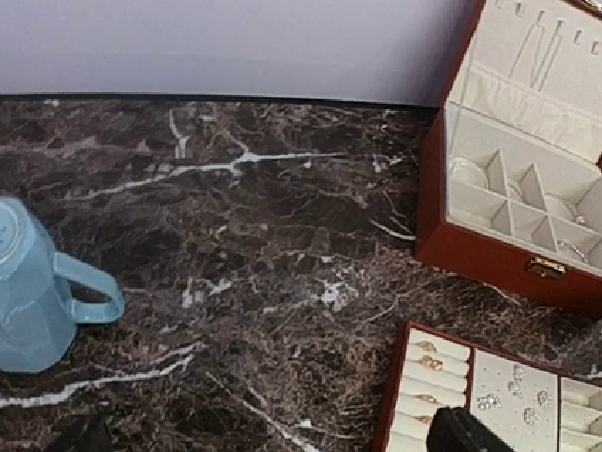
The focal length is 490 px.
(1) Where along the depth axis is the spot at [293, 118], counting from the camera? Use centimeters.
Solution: It's about 52.4 cm away.
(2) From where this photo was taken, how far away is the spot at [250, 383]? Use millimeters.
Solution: 334 mm or so.
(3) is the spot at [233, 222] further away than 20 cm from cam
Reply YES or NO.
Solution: YES.
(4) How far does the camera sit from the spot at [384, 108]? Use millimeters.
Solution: 583 mm.
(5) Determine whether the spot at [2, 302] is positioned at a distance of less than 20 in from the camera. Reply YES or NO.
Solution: YES.
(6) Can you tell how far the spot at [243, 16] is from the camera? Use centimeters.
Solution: 46.9 cm, roughly.
